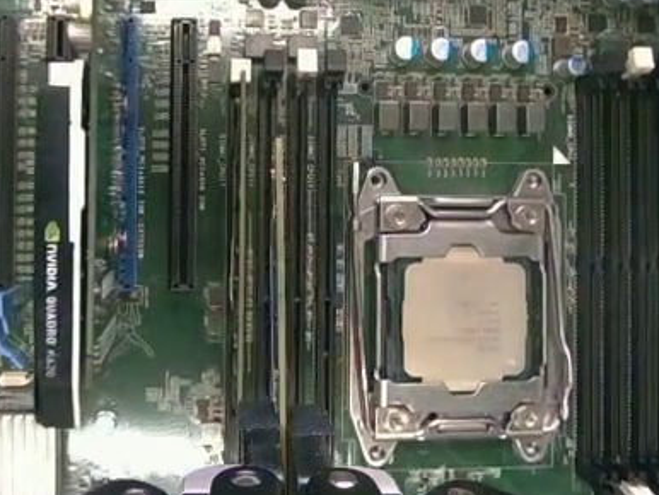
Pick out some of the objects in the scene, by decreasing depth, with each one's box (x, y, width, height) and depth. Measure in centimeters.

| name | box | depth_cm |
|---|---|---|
| black RAM slot | [604, 87, 31, 382] | 23.7 |
| black RAM slot | [575, 82, 29, 404] | 23.5 |
| black RAM slot | [222, 84, 27, 373] | 22.9 |
| black RAM slot | [169, 19, 31, 271] | 22.7 |
| black RAM slot | [312, 75, 28, 343] | 22.5 |
| black RAM slot | [251, 70, 29, 329] | 22.1 |
| blue PCI slot | [116, 17, 26, 273] | 21.9 |

